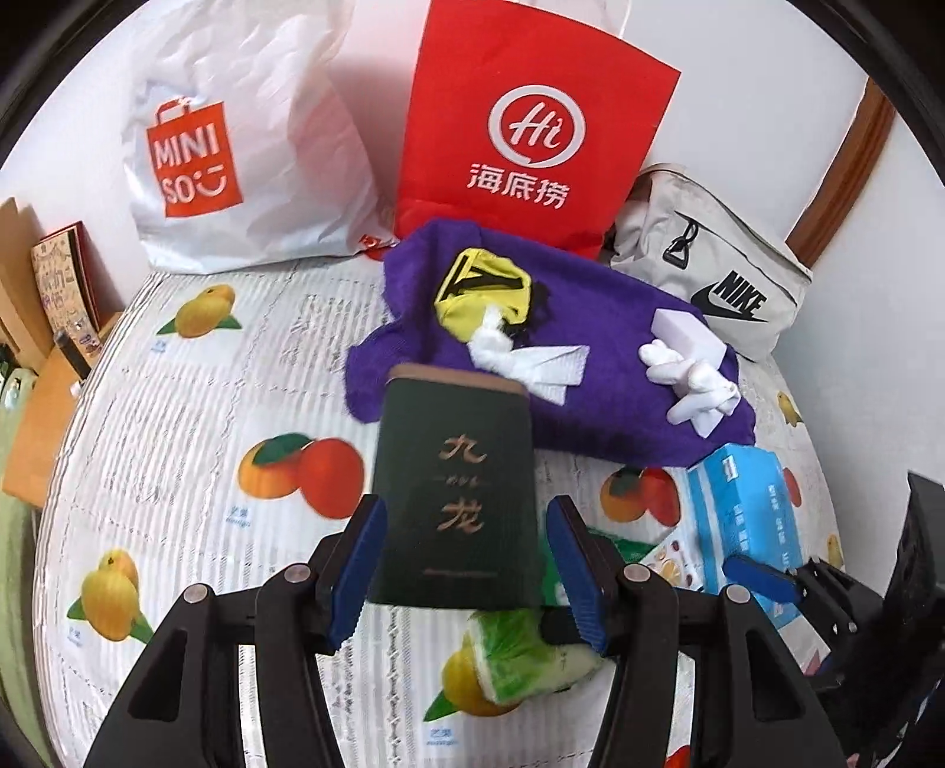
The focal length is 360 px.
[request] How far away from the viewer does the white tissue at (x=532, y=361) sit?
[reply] About 26.4 cm
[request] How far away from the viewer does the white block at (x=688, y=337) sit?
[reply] About 30.1 cm
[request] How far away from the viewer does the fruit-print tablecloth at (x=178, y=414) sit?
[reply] About 19.9 cm
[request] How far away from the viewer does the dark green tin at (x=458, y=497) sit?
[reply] About 15.6 cm
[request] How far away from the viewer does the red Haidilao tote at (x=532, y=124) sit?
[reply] About 24.0 cm
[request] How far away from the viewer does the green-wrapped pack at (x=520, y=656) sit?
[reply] About 15.8 cm
